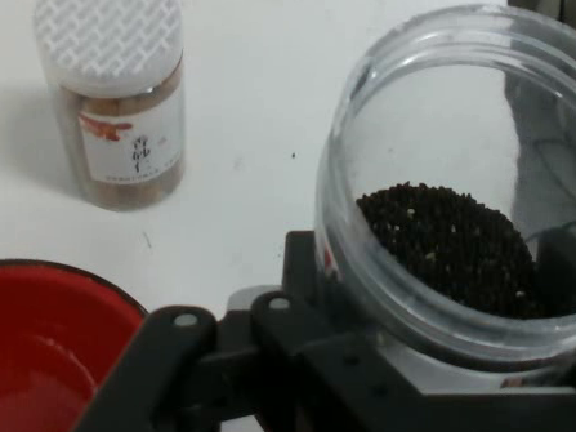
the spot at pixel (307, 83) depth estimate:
0.488 metres.
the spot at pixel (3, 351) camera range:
0.367 metres.
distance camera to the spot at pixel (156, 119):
0.367 metres.
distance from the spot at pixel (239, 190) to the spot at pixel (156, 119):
0.091 metres.
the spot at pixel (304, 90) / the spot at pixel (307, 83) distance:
0.007 metres.
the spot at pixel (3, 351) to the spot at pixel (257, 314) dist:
0.262 metres.
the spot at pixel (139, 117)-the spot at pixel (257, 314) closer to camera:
The spot at pixel (257, 314).
